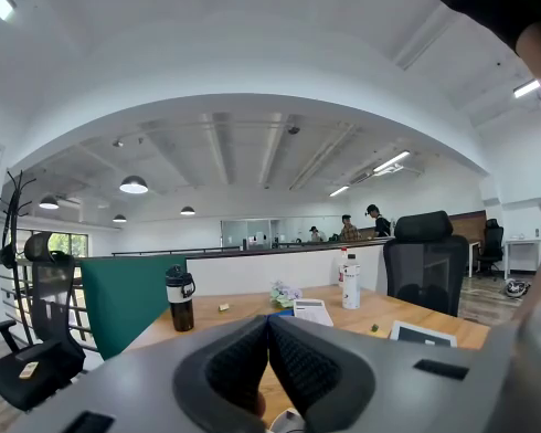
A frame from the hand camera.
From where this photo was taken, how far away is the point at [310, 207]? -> 5.900 m
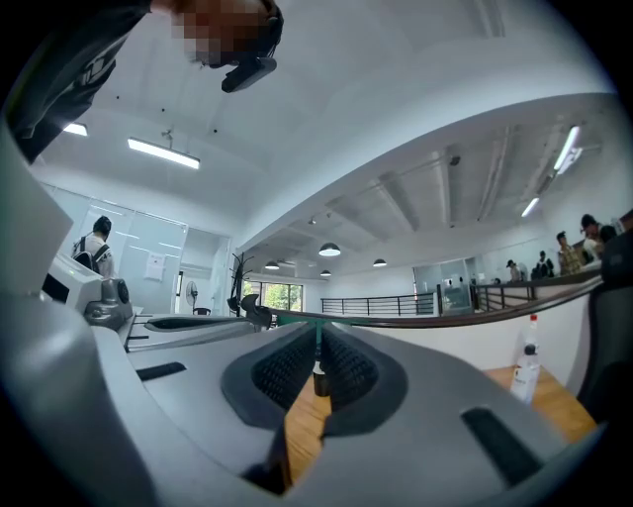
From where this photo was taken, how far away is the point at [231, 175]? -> 2.887 m
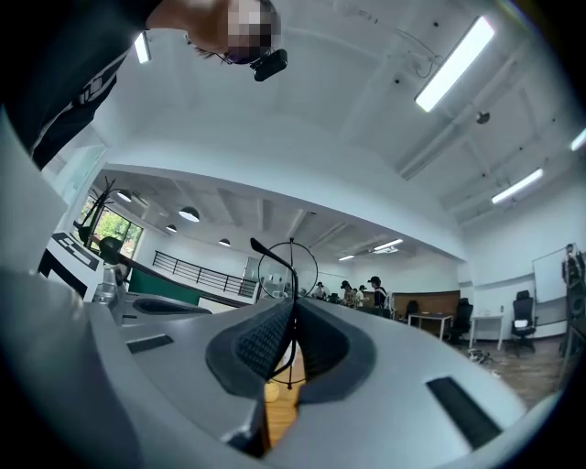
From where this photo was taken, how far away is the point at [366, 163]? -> 1.981 m
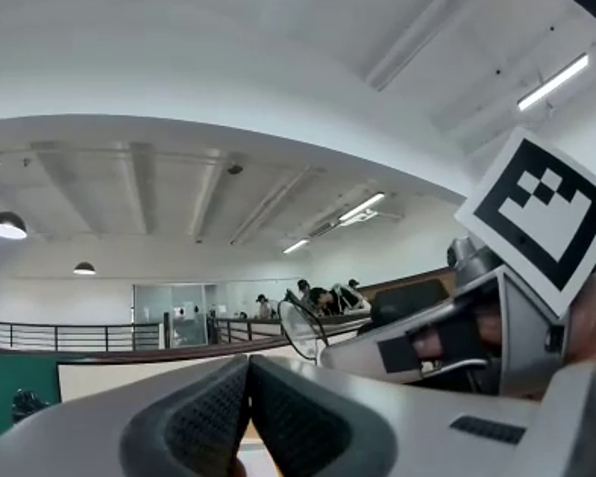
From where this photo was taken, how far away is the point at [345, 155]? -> 1.647 m
